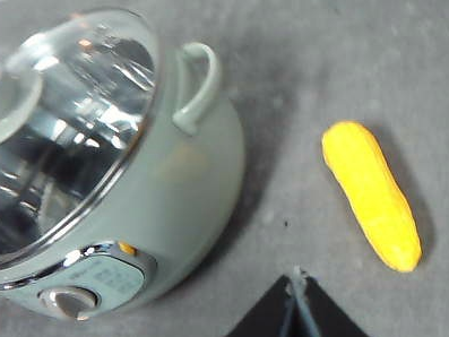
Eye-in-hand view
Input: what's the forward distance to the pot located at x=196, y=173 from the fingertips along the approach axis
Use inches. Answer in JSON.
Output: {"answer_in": 10.0}
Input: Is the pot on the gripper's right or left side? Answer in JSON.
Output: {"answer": "left"}
